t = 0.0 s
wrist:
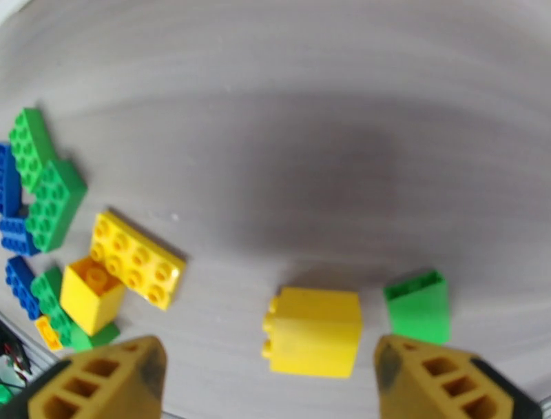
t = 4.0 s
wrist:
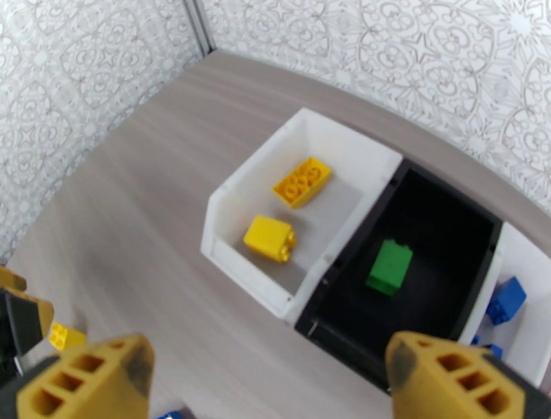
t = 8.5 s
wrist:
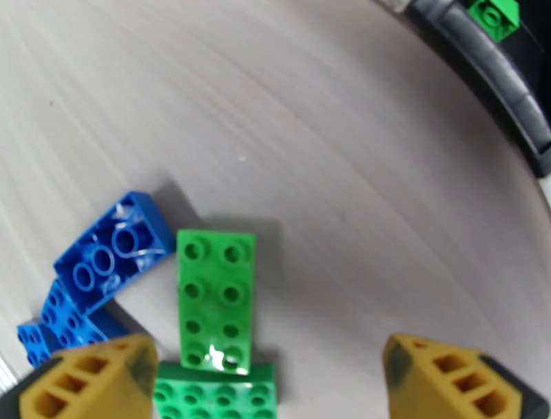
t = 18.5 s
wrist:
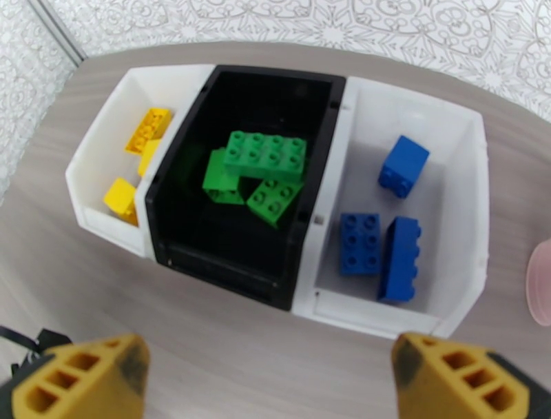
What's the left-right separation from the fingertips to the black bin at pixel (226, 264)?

Left 3.5 cm.

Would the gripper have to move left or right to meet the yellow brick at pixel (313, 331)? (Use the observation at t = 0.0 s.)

Right.

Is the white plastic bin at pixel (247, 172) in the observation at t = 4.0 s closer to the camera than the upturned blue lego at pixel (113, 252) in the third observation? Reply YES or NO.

NO.

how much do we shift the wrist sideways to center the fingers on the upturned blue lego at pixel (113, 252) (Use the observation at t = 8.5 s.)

Left 7.4 cm.

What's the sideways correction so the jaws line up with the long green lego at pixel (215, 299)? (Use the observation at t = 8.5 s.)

Left 2.6 cm.

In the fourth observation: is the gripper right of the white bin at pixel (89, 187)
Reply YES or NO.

YES.

